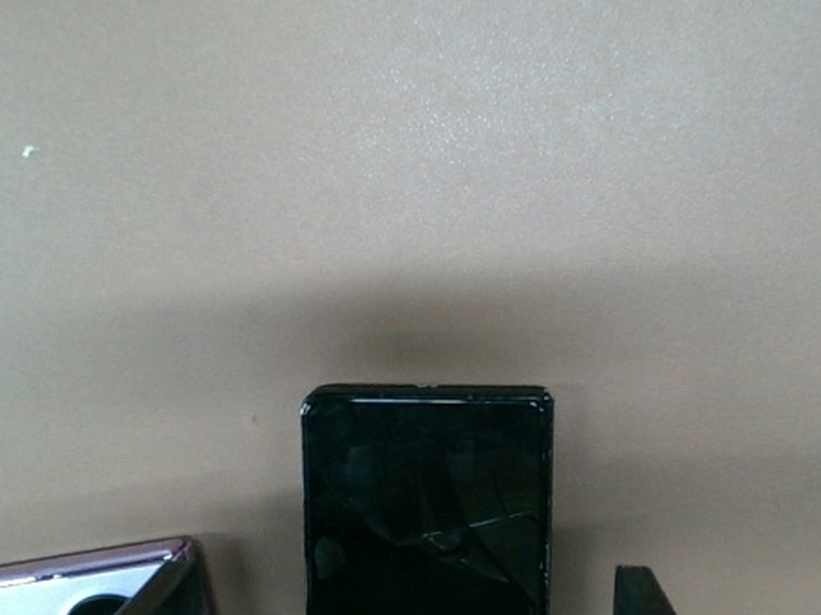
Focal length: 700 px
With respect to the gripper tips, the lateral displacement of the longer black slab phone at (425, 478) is 0.1 inches right.
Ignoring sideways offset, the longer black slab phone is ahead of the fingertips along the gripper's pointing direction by 1.3 inches.
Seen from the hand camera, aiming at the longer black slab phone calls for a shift up.
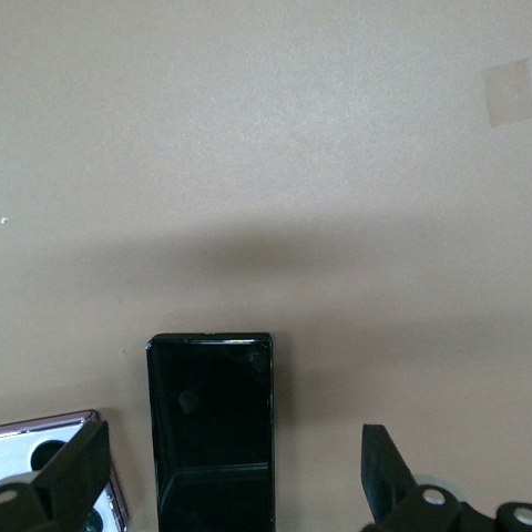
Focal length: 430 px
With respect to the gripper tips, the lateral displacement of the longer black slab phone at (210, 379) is 0.8 inches left.
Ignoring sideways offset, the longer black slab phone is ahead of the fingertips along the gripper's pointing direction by 3.0 inches.
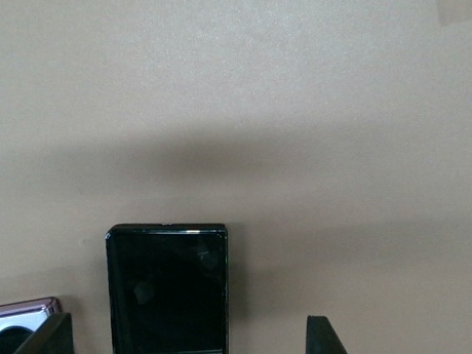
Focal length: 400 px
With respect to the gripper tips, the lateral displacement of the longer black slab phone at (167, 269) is 0.7 inches left.
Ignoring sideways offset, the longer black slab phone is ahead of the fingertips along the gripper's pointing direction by 2.6 inches.
